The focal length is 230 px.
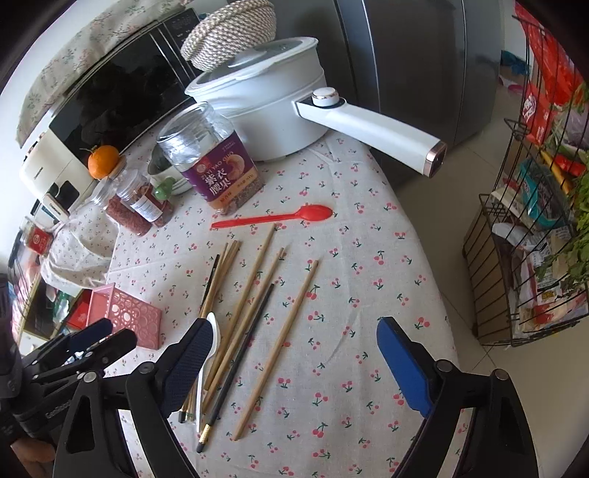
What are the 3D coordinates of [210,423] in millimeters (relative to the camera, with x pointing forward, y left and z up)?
(206, 104, -199)

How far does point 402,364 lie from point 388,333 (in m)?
0.019

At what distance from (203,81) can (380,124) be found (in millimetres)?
292

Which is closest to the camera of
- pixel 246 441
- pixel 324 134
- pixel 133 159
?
pixel 246 441

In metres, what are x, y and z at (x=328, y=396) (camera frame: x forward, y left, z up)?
(0.196, -0.032, -0.139)

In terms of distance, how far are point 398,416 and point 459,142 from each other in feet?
3.005

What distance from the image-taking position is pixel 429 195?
59.6 centimetres

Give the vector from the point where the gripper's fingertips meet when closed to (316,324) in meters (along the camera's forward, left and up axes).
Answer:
(0.107, -0.021, -0.034)

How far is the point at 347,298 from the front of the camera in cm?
23.9

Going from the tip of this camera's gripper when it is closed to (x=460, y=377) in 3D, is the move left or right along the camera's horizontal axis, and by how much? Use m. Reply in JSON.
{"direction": "right", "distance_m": 0.058}

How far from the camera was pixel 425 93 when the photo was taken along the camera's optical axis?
36.1 centimetres

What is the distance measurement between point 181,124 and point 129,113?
327 millimetres

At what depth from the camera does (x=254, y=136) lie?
309 mm

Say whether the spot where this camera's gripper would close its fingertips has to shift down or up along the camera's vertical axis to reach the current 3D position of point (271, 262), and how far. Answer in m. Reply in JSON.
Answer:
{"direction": "up", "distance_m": 0.031}

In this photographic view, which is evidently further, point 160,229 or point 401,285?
point 160,229

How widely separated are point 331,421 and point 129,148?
71.7 centimetres

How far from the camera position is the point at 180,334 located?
0.276 metres

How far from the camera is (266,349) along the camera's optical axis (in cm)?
23.8

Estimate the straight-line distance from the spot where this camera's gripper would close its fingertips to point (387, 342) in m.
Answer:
0.054

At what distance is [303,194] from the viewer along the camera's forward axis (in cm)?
32.2

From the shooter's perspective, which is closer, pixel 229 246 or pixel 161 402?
pixel 161 402

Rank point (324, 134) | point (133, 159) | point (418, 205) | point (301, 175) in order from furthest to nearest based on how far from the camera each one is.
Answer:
point (418, 205) → point (133, 159) → point (324, 134) → point (301, 175)

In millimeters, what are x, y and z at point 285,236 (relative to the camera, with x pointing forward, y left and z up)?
(300, 14, 29)

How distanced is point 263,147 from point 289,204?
110 millimetres

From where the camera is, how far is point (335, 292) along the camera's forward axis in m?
0.246

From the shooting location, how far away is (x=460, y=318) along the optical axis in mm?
437

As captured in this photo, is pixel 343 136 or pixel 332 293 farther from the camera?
pixel 343 136
